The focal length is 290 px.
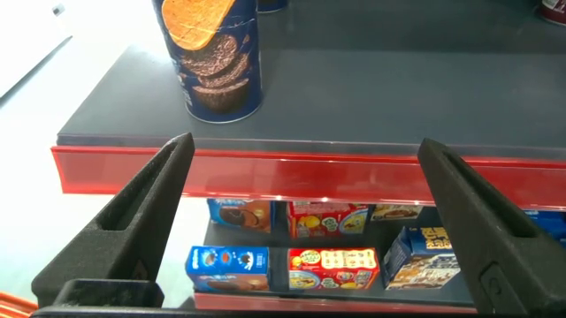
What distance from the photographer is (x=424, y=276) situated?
0.468 metres

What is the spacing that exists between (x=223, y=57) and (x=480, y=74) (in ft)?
0.786

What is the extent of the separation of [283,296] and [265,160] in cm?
37.2

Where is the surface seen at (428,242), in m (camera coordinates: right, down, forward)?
(0.212, 0.116, 0.417)

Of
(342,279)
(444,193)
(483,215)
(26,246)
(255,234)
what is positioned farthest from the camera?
(26,246)

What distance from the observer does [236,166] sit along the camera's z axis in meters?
0.219

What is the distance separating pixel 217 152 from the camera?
0.718 ft

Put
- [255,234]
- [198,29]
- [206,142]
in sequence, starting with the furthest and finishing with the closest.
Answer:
[255,234]
[206,142]
[198,29]

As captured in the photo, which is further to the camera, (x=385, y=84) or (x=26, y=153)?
(x=26, y=153)

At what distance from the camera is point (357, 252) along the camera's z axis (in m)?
0.480

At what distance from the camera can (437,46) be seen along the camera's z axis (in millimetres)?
306

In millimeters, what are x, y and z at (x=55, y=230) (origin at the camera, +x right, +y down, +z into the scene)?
(-988, 297, 1243)

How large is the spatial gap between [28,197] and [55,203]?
5.53 inches

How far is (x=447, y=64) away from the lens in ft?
0.926

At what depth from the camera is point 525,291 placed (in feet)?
0.229

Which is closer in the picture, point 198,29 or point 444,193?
point 444,193

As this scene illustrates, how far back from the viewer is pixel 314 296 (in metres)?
0.503

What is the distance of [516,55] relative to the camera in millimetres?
291

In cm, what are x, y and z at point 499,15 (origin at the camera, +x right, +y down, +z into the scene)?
(26.9, -18.3, 35.5)

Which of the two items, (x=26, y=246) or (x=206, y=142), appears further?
(x=26, y=246)

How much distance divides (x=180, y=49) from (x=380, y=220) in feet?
1.697

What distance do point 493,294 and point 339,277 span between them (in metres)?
0.430

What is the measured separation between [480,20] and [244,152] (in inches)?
13.32
